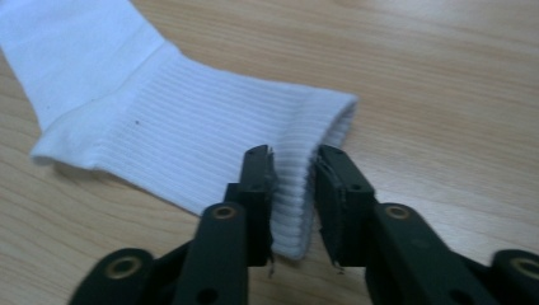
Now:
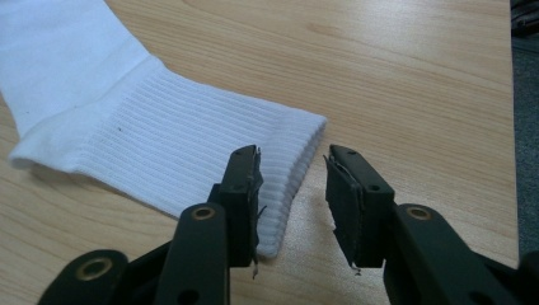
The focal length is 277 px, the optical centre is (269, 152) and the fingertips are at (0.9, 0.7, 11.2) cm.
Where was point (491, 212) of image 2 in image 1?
out of view
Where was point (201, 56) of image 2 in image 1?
[218, 39]
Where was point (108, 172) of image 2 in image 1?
[127, 168]
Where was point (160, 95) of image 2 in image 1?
[177, 85]
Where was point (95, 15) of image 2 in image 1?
[109, 1]
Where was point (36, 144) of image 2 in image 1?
[55, 141]
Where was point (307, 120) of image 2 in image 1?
[331, 100]
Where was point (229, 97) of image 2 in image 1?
[249, 83]
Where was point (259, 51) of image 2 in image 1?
[281, 31]
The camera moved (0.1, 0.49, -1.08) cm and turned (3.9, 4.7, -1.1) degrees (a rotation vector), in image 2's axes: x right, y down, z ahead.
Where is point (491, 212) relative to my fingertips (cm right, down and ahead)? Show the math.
Same point in image 1: out of view, so can't triangulate
Depth by eye: about 12.3 cm
Right of the camera = (x - centre x) * depth / focal length = (491 - 269) * 12.3 / 277 = 9.9 cm
Down from the camera = (y - centre y) * depth / focal length = (212 - 152) * 12.3 / 277 = 2.7 cm
From the fingertips = (right, down, depth) - fingertips = (9.9, 2.7, 12.3) - (0.9, 0.7, 11.2) = (9.0, 2.0, 1.1) cm
Between the fingers? no
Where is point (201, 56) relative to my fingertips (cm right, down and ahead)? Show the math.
Same point in image 1: (218, 39)
Lens distortion: small
Corrected for the turn = (218, 39) rotated by (-3.9, -4.7, 1.1) degrees = (198, 57)
Shift in x = 198 - 201 = -3 px, too small to triangulate
Depth by eye: about 16.8 cm
Right of the camera = (x - centre x) * depth / focal length = (201 - 269) * 16.8 / 277 = -4.1 cm
Down from the camera = (y - centre y) * depth / focal length = (56 - 152) * 16.8 / 277 = -5.8 cm
From the fingertips = (right, down, depth) - fingertips = (-4.1, -5.8, 16.8) - (0.9, 0.7, 11.2) = (-5.0, -6.5, 5.6) cm
Between the fingers? no
